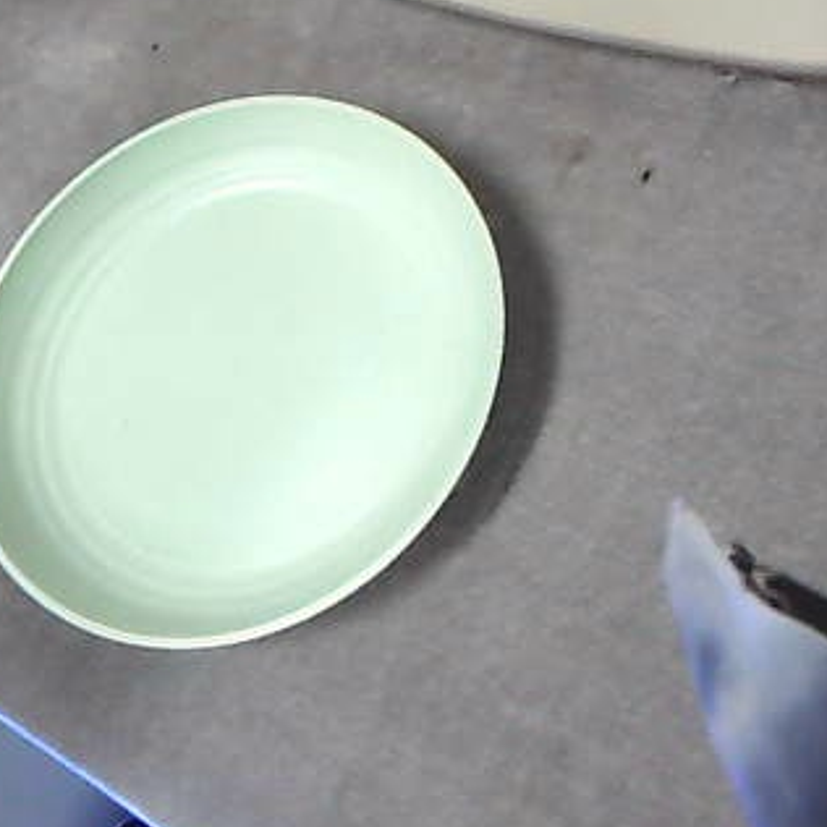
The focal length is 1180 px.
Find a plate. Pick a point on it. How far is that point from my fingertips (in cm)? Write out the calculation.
Where the fingertips would meet: at (273, 558), depth ≈ 13.4 cm
Plate: at (234, 365), depth ≈ 40.9 cm
Ahead = object depth − fingertip depth = 40.9 − 13.4 = 27.5 cm
Right of the fingertips ≈ -1.4 cm
Down from the fingertips ≈ -1.4 cm
Straight-line distance = √(ahead² + right² + down²) = √(27.5² + (-1.4)² + (-1.4)²) = 27.6 cm
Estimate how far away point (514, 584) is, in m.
0.352
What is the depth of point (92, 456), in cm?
41.5
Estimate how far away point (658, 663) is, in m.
0.329
